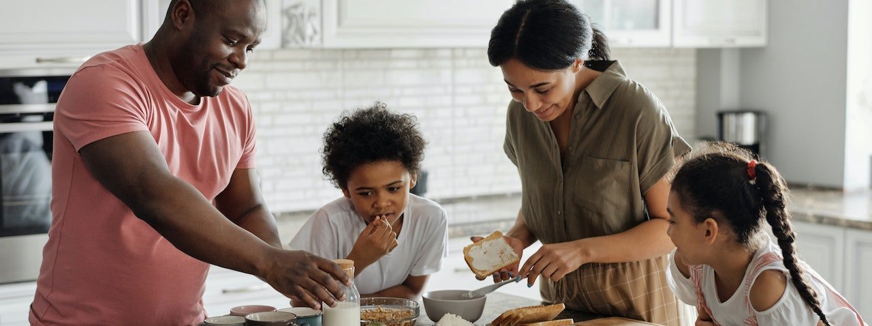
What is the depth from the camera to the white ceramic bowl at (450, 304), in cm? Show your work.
Edge pixels: (422, 304), (485, 304)
Physical size parallel to the image plane ≈ 13.2 cm
Size in pixels = 485 − 422 = 63 px
Focal length ≈ 920 px
Depth = focal length × physical size / size in pixels = 920 × 13.2 / 63 = 192.8 cm
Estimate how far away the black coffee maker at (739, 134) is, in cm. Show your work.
Edge pixels: (717, 131), (767, 131)
Physical size parallel to the image plane ≈ 23.9 cm
Size in pixels = 767 − 717 = 50 px
Depth = focal length × physical size / size in pixels = 920 × 23.9 / 50 = 439.8 cm
